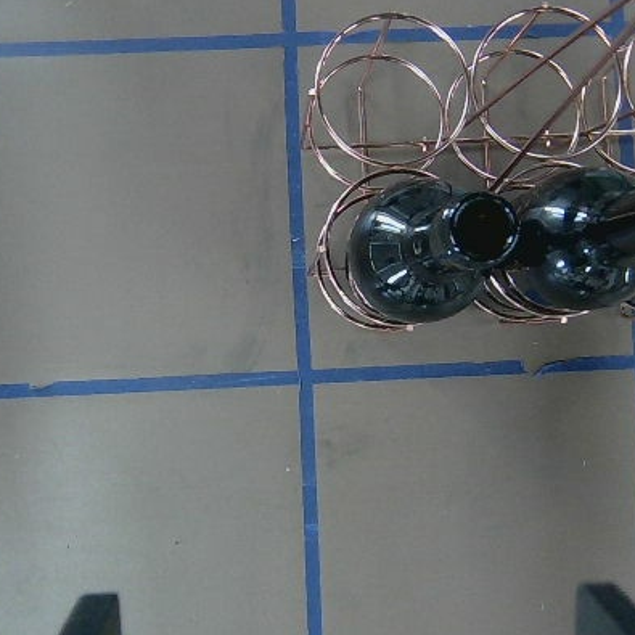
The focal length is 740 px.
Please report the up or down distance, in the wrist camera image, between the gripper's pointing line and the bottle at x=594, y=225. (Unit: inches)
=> 3.5 up
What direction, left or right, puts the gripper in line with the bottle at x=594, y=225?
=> right
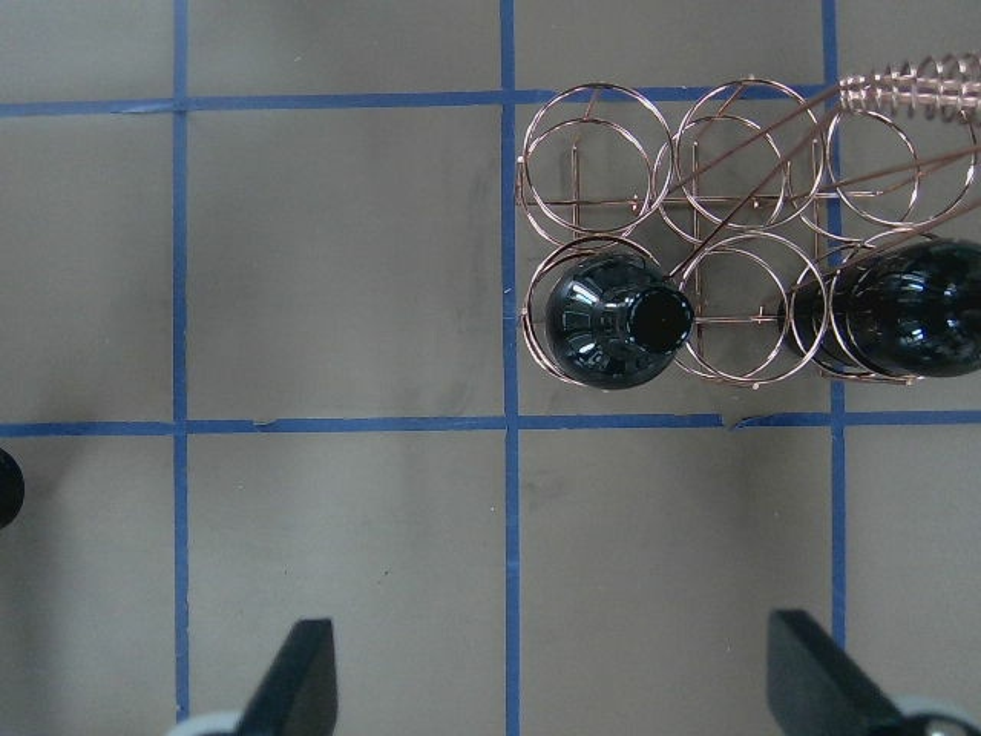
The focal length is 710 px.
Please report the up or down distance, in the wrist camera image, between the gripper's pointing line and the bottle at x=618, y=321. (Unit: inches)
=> 2.6 up
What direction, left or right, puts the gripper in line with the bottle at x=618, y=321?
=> right
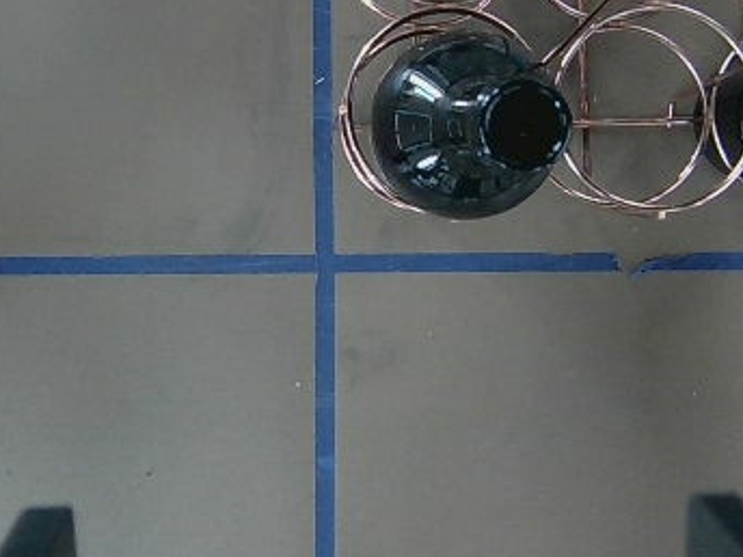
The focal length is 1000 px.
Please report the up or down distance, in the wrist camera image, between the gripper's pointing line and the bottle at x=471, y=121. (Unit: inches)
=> 2.2 up
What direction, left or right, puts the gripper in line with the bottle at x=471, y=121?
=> right
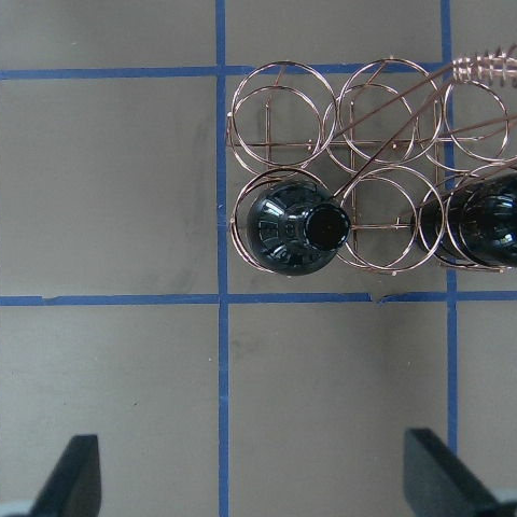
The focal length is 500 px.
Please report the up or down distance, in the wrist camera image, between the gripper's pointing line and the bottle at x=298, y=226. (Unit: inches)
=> 2.6 up
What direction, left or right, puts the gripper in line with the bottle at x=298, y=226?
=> right
